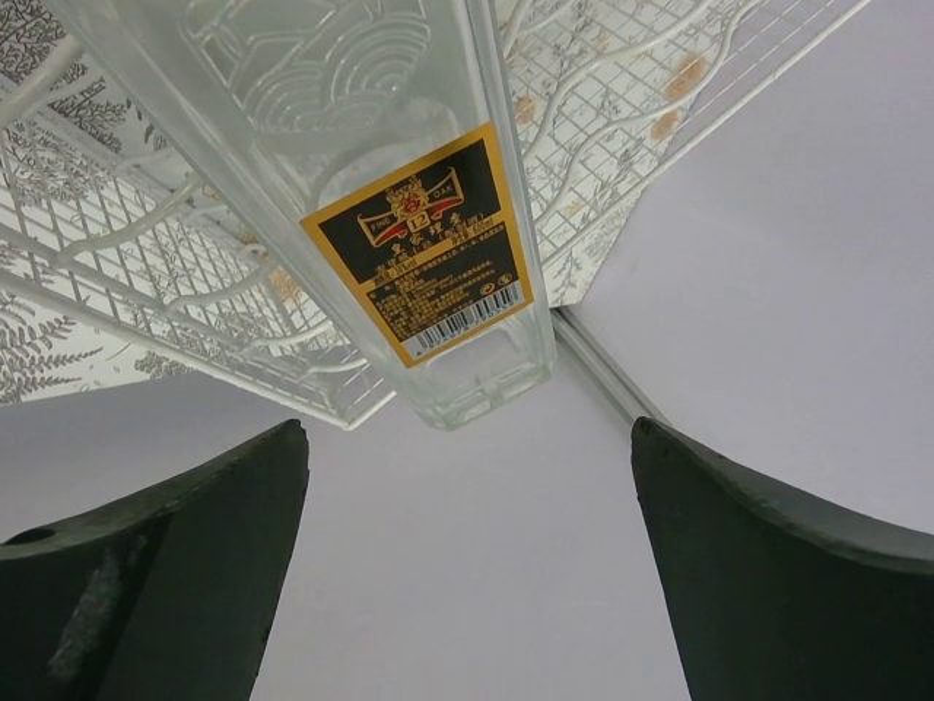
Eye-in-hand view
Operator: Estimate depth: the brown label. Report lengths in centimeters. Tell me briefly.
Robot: I'd estimate 15.0 centimetres.
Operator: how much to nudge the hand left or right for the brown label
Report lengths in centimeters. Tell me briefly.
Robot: From here, 1.1 centimetres to the left.
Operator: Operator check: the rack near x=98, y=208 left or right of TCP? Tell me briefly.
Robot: Looks like left.
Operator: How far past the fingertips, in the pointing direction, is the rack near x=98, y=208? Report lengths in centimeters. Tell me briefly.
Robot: 17.1 centimetres along the approach axis.
